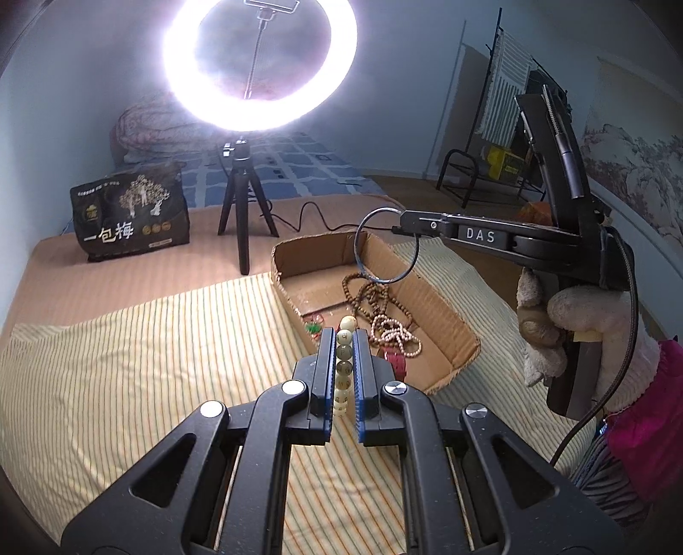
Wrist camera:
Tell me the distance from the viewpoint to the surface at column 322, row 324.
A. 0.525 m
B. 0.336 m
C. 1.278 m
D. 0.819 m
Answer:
B.
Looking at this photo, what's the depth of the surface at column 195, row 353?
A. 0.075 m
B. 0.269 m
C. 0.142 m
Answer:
B.
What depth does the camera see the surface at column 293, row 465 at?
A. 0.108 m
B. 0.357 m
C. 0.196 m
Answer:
C.
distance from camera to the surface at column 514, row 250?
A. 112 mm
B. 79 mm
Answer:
A.
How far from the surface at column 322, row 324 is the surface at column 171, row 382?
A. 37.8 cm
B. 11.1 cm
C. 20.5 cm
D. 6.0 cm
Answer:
C.
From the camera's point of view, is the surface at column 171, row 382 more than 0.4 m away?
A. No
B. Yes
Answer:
A.
